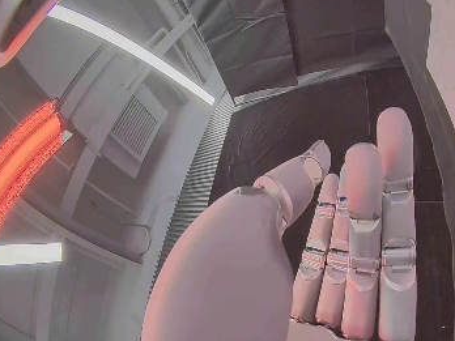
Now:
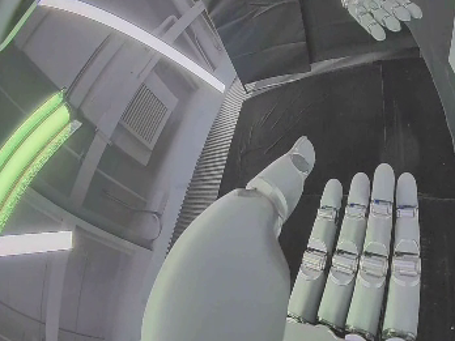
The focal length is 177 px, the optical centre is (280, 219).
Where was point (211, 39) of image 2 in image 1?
[200, 53]
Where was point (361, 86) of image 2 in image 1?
[346, 97]
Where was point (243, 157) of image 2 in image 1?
[232, 169]
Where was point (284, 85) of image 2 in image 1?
[271, 98]
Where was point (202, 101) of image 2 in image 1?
[191, 114]
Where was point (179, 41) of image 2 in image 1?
[170, 54]
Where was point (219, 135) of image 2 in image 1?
[208, 147]
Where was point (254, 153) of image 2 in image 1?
[242, 165]
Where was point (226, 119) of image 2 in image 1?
[215, 132]
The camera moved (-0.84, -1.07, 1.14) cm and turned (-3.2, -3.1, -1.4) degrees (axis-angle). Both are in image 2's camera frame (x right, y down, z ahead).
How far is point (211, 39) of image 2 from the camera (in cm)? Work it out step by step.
In image 1: (200, 53)
Lens distortion: too large to triangulate
Depth by eye ≈ 214.2 cm
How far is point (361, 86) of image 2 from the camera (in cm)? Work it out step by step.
In image 1: (346, 97)
Lens distortion: too large to triangulate
Depth by eye ≈ 88.5 cm
